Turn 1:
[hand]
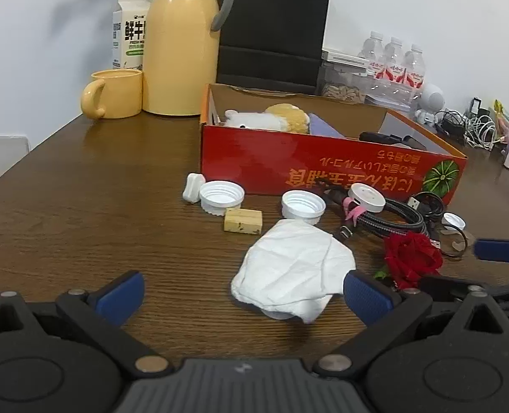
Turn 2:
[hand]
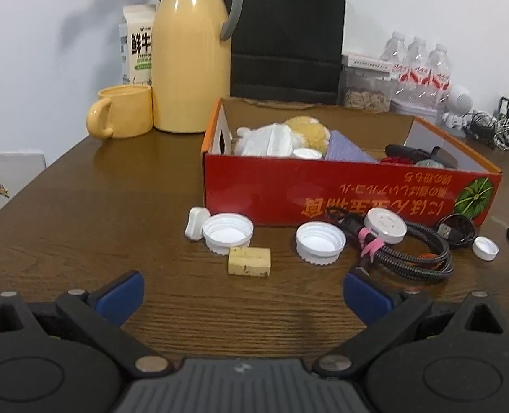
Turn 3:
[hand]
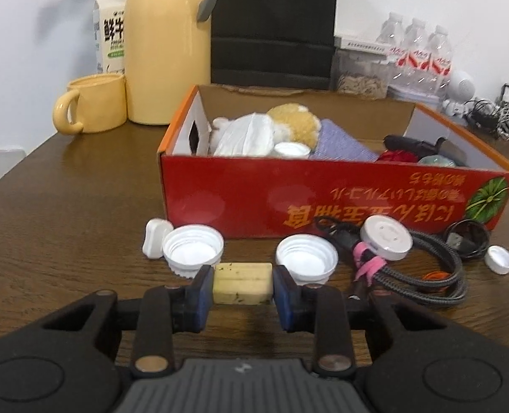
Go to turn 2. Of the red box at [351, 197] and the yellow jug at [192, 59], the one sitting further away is the yellow jug.
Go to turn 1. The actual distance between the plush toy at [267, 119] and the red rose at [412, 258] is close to 26.3 cm.
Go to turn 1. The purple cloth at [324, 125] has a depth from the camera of 43.1 cm.
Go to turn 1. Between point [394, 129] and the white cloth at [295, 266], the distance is 39.5 cm.
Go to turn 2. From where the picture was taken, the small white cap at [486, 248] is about 25.3 cm away.
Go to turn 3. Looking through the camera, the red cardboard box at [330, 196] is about 21.8 cm away.
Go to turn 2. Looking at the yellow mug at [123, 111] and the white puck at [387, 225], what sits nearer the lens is the white puck.
